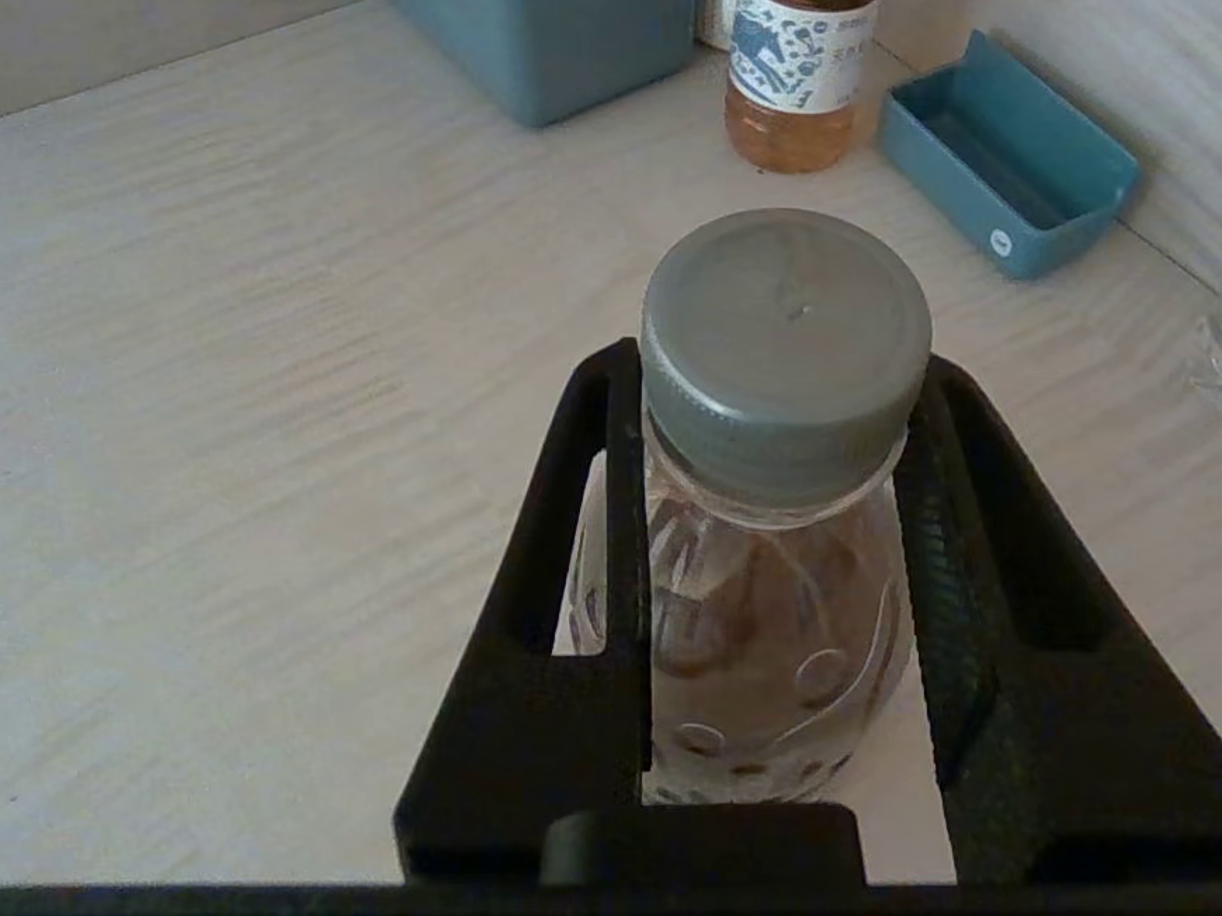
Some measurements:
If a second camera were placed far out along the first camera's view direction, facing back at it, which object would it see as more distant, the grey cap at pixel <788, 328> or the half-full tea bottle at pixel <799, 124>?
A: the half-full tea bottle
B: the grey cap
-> B
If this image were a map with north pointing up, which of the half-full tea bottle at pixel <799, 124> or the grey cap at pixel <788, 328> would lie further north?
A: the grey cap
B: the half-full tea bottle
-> B
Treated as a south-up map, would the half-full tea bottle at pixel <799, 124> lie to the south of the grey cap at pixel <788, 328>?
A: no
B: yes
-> B
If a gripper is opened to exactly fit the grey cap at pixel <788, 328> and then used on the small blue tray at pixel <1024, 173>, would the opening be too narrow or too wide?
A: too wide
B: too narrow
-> B
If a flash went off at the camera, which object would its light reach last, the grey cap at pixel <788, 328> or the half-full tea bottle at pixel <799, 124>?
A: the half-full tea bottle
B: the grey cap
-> A
